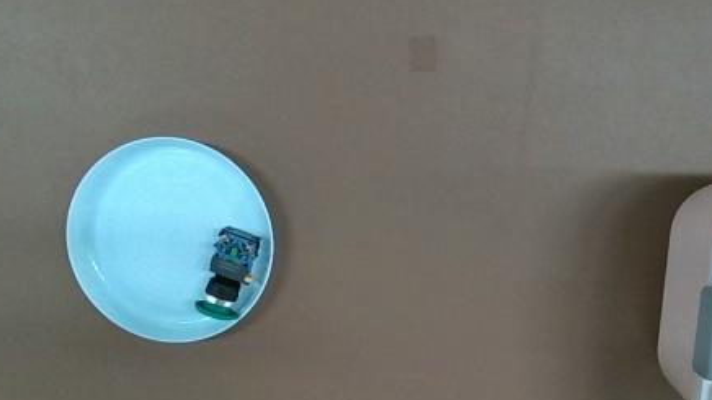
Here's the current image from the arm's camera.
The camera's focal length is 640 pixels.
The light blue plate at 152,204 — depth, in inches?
about 22.4in

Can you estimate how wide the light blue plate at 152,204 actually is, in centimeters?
about 18.3cm

